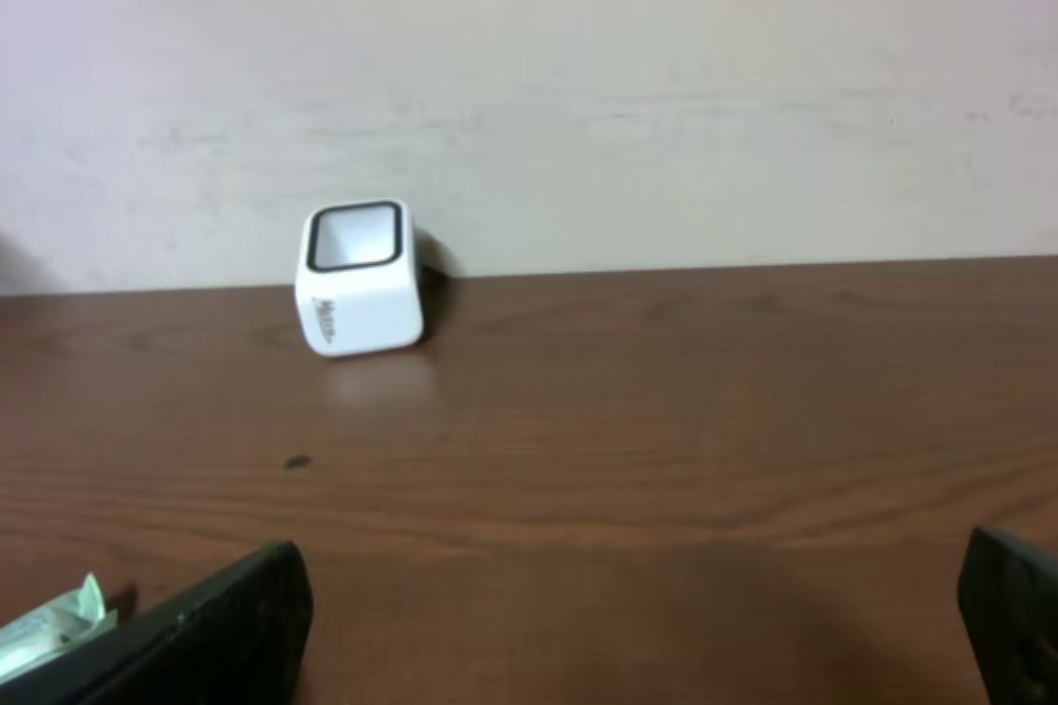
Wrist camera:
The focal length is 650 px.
Input: is the small white box at [360, 268] thinner than 1.8 in across
Answer yes or no.
Output: No.
